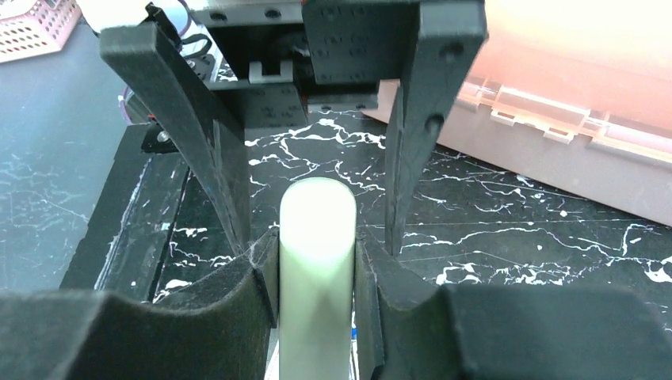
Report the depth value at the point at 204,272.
The point at 204,272 sits about 15.3 inches away.
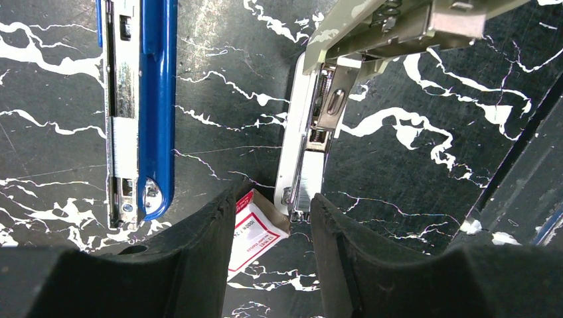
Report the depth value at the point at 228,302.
The point at 228,302 sits about 9.1 inches away.
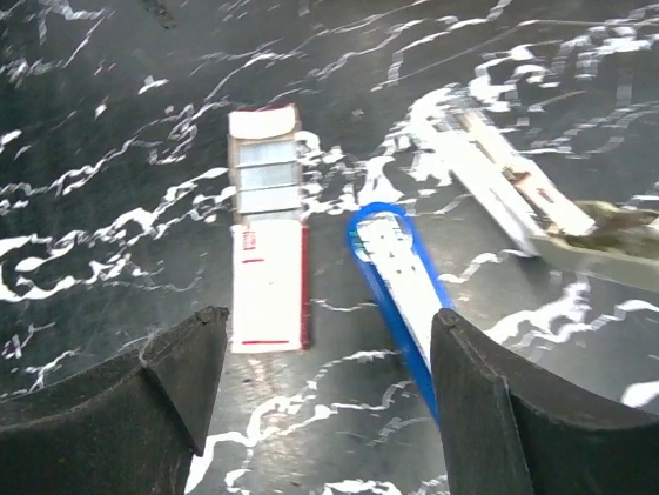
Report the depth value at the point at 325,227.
The point at 325,227 sits about 11.2 inches away.
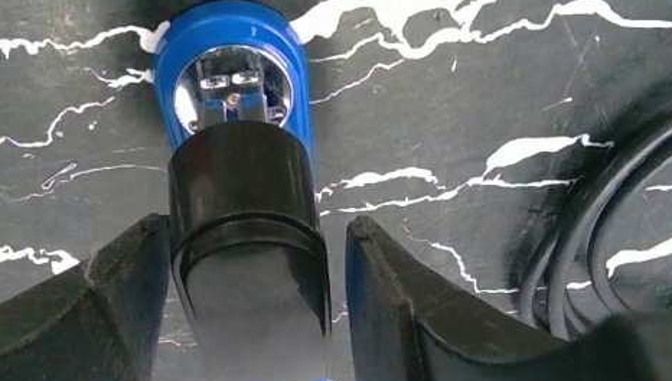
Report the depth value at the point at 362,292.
The point at 362,292 sits about 4.5 inches away.
